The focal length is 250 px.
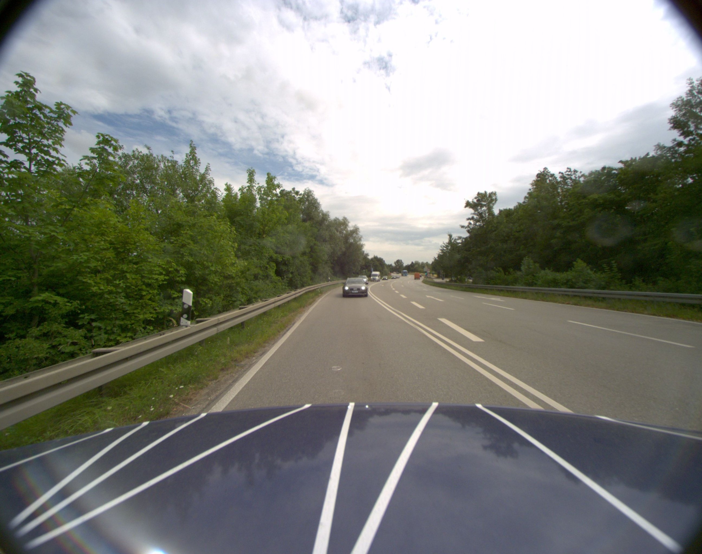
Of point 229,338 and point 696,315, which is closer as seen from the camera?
point 229,338

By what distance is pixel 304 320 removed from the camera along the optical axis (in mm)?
9389

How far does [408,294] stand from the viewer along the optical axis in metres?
21.6

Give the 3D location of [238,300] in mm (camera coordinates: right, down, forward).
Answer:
(-4560, 817, 9850)

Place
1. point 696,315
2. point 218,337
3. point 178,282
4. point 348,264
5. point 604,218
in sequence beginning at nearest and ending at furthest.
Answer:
point 218,337 < point 178,282 < point 696,315 < point 604,218 < point 348,264

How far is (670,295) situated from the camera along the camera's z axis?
10021mm

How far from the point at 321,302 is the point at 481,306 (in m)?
9.01

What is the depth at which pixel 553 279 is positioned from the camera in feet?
52.9

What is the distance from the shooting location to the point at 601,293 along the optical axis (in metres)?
11.4

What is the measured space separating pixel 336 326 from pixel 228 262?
4101 millimetres

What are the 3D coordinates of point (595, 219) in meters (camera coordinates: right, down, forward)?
(18.11, -4.49, 18.36)

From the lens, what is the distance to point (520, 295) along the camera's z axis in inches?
664

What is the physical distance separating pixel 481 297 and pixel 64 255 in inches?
805

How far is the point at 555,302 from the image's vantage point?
13731mm

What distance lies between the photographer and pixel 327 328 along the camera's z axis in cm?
793

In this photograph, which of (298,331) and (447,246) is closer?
(298,331)

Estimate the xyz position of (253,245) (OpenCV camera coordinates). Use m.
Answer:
(-5.65, -1.95, 14.16)

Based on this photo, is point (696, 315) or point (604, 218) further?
point (604, 218)

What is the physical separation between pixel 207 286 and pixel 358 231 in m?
46.6

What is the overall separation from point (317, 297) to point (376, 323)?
1020 cm

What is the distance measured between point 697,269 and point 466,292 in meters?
15.2

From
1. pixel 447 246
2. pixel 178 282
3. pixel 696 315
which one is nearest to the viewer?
pixel 178 282

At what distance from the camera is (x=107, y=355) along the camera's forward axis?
509cm
